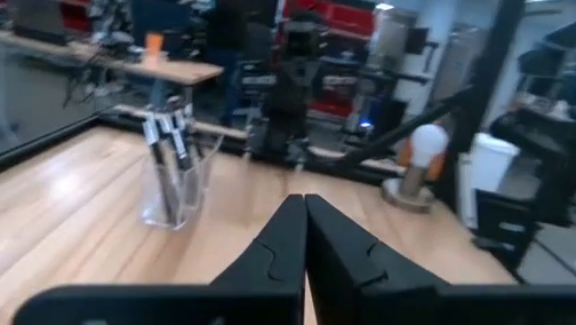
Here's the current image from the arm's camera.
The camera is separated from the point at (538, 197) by 81 cm.
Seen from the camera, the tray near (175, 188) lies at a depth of 45 cm.
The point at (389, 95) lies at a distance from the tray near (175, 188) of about 365 cm.
